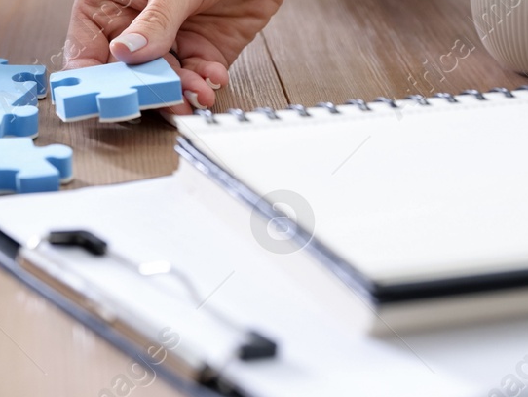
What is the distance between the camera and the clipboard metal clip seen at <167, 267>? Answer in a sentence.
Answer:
The camera is separated from the clipboard metal clip seen at <167, 267> by 53.9 centimeters.
